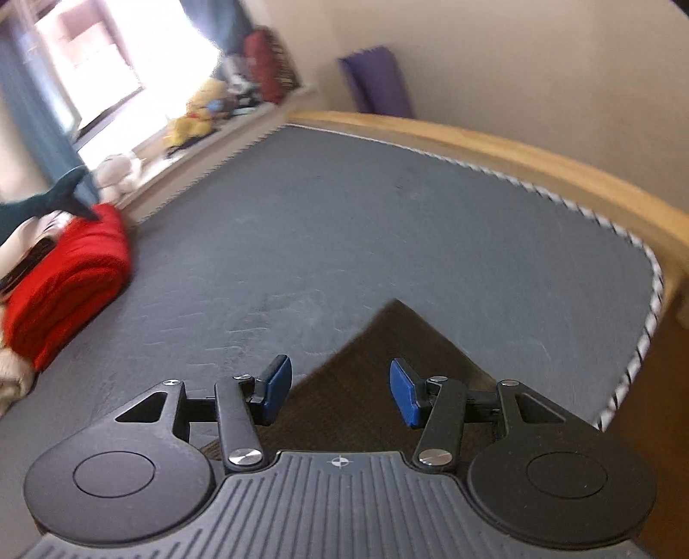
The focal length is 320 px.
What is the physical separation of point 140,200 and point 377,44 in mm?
1213

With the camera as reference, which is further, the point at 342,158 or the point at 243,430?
the point at 342,158

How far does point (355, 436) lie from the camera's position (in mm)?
338

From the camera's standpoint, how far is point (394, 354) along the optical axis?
393 mm

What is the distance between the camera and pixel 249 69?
1.26 metres

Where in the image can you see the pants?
(388, 356)

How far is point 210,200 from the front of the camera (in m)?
1.02

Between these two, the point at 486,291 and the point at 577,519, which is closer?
the point at 577,519

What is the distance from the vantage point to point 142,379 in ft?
1.75

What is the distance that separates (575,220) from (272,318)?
20.53 inches

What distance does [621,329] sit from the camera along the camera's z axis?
0.28 metres

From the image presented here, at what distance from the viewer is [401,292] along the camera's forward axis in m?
0.46

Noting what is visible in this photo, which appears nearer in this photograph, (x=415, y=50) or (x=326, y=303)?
(x=326, y=303)

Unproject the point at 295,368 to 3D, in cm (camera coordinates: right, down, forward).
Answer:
(-6.7, 10.6, 43.3)

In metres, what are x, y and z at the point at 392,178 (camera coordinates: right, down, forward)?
(0.105, -0.249, 0.683)

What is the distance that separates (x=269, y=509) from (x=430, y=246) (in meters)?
0.49

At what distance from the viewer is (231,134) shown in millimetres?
1264

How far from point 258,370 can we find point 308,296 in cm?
14.3
